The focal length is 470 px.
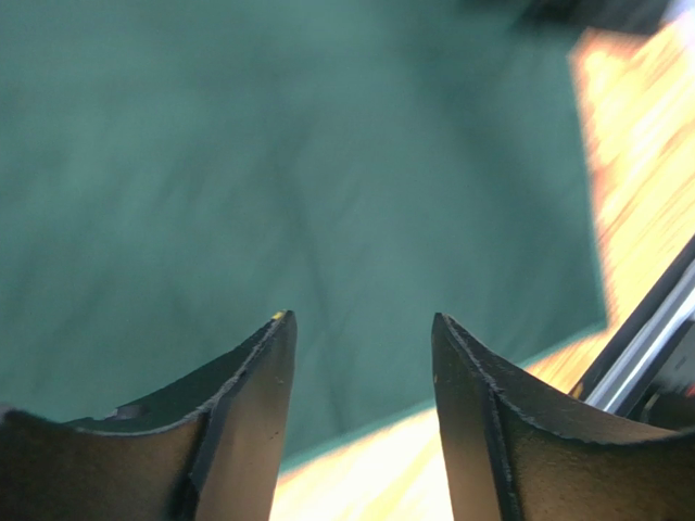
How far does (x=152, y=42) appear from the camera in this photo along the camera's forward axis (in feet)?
0.830

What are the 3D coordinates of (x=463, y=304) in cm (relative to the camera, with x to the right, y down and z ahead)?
(8.1, 3.1, 32.7)

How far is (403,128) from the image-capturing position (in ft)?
1.012

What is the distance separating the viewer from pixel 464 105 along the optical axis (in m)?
0.326

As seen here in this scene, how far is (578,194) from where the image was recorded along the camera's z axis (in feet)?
1.203

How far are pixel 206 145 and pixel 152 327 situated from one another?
0.103 metres

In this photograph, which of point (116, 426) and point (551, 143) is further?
point (551, 143)

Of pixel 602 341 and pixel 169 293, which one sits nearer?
pixel 169 293

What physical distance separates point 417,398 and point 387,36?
0.240 metres

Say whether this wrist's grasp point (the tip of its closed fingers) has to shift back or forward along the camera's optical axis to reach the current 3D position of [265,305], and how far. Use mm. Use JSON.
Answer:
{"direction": "forward", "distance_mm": 127}

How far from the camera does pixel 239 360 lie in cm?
10.3

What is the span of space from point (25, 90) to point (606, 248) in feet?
1.333

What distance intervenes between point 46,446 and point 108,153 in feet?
0.781

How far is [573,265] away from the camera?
1.198ft

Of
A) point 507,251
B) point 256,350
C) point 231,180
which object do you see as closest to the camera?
point 256,350

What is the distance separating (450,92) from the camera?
1.055 ft

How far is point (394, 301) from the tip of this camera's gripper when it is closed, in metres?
0.160

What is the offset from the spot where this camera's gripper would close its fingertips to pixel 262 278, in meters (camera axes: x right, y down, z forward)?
(-0.054, -0.009, 0.126)

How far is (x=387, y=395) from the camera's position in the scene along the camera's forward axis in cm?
30.5

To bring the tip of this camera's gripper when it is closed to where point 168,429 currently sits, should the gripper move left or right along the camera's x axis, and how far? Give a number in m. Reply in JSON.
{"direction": "left", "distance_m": 0.028}

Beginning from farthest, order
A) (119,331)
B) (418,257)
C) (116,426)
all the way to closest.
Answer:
(418,257)
(119,331)
(116,426)

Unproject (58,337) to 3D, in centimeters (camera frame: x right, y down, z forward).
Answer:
(-14.4, 3.8, 23.7)

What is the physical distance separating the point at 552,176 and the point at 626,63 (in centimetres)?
13.2

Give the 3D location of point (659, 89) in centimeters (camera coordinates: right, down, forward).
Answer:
(27.7, -15.2, 40.2)

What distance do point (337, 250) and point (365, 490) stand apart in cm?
15.6

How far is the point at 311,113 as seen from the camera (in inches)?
11.21

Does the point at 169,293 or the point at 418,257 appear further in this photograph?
the point at 418,257
